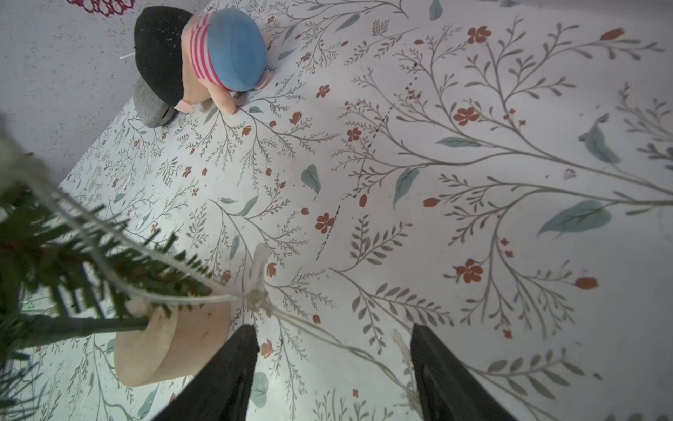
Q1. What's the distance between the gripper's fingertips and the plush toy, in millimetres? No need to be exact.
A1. 330mm

